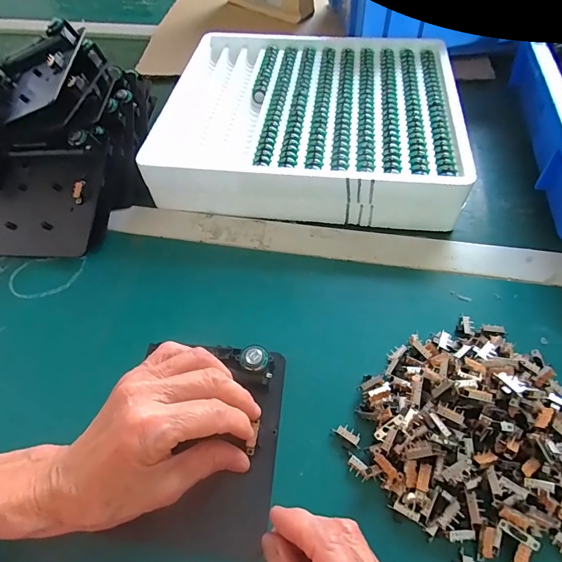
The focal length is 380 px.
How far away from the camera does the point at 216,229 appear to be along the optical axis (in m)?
0.39

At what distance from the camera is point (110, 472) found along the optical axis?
201 millimetres

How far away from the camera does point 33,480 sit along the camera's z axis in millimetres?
211

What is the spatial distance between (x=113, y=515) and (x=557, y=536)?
10.07 inches

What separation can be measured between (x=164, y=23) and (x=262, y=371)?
0.68 metres

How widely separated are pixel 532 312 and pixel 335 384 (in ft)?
0.59

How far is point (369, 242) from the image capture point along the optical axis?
1.211 feet

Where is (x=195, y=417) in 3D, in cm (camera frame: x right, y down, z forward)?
(-4.7, 7.6, 21.0)

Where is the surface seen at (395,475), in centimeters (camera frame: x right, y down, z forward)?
(7.3, 12.3, 23.9)

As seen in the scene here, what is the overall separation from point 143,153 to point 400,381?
312 millimetres

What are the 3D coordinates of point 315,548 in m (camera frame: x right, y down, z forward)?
(0.017, 0.130, 0.184)

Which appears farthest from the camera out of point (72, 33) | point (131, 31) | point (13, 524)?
point (131, 31)

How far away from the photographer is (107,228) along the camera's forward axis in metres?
0.38

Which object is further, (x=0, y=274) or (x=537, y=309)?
(x=0, y=274)

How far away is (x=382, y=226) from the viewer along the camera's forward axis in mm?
382

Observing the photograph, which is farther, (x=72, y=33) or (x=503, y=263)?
(x=72, y=33)

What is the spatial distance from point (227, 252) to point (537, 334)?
27.7cm

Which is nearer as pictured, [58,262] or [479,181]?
[58,262]

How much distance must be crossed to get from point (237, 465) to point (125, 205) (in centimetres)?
29.9

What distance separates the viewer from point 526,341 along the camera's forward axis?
0.30 m

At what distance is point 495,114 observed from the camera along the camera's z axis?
18.88 inches

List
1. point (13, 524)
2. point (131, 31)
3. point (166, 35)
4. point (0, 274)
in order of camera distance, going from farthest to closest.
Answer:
1. point (131, 31)
2. point (166, 35)
3. point (0, 274)
4. point (13, 524)

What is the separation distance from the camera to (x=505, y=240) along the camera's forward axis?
0.37 meters
